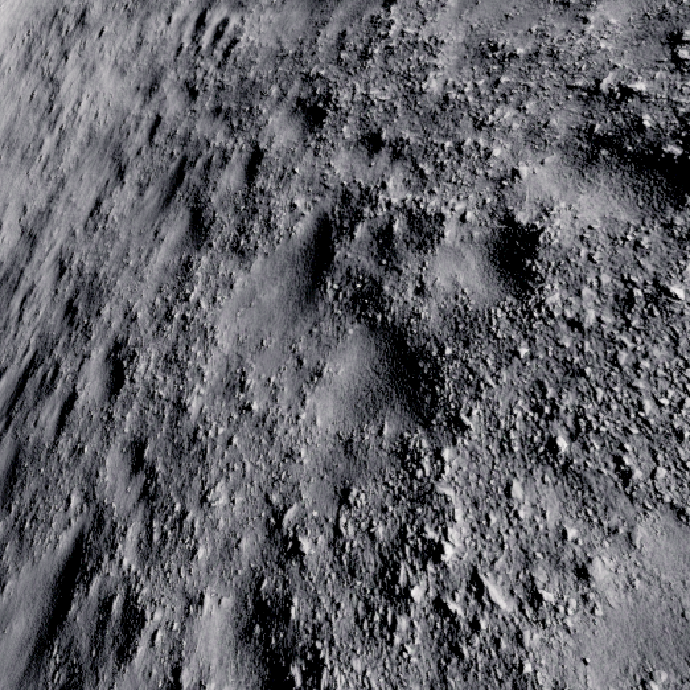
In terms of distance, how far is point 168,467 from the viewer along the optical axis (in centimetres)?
415

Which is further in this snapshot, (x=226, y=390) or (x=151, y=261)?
(x=151, y=261)

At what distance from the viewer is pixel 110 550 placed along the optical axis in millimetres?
4120

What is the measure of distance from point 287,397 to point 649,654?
2757 mm

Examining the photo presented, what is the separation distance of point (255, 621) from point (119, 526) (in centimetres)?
198

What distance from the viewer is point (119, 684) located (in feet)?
11.2

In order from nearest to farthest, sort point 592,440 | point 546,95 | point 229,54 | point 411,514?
1. point 592,440
2. point 411,514
3. point 546,95
4. point 229,54

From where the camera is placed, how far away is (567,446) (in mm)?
2330

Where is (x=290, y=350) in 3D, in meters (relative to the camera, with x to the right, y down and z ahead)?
(-0.49, 0.05, 3.90)

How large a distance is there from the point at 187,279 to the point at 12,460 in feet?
11.6

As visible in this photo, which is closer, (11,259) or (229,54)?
(229,54)

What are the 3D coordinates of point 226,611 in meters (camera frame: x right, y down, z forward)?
(-0.84, 1.92, 3.13)

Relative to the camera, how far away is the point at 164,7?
35.1 feet

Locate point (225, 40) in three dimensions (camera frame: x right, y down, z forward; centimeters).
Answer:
(-232, -598, 827)

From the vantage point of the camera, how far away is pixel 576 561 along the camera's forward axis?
6.89 feet

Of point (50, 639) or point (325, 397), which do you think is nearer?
point (325, 397)

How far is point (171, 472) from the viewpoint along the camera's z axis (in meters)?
4.10

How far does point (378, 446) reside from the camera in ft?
9.80

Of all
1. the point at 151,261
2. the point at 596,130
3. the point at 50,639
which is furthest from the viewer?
the point at 151,261

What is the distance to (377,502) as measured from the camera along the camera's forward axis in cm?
282

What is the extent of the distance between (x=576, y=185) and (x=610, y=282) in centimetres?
86

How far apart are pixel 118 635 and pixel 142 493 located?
113cm

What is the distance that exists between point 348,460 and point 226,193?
435cm
